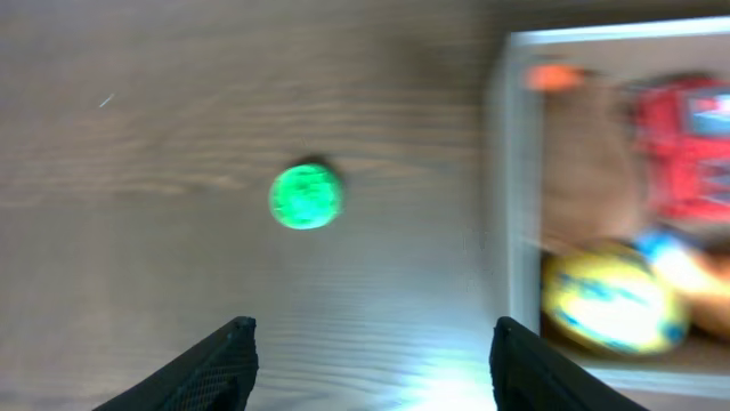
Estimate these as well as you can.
the point at (108, 99) range from camera = 358 mm
Euclidean distance the point at (305, 46) to the point at (199, 110) = 115 mm
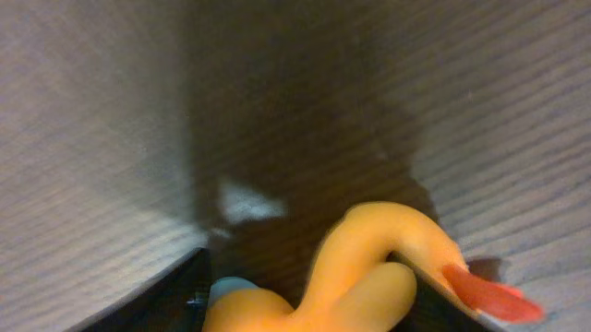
the point at (131, 140) range from camera = 102 mm
Euclidean distance the point at (540, 169) to the point at (40, 183) = 176 mm
